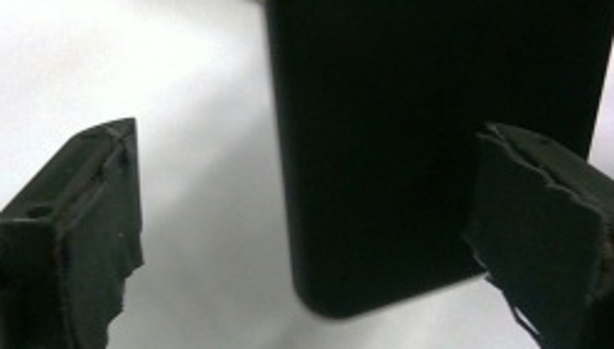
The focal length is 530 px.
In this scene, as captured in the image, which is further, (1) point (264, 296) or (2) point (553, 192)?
(1) point (264, 296)

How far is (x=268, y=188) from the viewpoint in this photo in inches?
9.79

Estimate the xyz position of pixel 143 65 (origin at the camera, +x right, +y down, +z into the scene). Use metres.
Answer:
(-0.092, -0.061, 0.288)

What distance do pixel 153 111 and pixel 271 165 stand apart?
0.224 feet

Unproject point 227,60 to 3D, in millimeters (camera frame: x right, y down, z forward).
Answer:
(-46, -66, 301)

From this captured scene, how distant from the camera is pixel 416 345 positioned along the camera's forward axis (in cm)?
21.3

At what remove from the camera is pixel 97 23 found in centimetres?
30.5

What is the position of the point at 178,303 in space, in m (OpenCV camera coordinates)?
(-0.050, 0.050, 0.206)

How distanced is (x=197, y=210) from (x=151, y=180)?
2.7cm

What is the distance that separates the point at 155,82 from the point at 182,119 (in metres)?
0.03

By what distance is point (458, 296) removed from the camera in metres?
0.23

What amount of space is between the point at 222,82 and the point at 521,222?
0.23 m

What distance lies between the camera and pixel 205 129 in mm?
265

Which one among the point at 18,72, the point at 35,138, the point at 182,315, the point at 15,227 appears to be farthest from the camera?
the point at 18,72

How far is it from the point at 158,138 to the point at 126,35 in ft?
0.28

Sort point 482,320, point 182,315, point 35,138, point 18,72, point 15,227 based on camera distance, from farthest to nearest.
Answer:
point 18,72
point 35,138
point 482,320
point 182,315
point 15,227

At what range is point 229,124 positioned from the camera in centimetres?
27.0

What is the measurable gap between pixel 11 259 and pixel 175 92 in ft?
0.73

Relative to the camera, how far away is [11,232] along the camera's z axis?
2.50 inches

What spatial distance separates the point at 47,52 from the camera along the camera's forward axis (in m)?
0.28

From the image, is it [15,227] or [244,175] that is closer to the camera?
[15,227]

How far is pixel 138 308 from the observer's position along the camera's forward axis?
0.20 meters

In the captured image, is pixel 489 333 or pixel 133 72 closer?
pixel 489 333
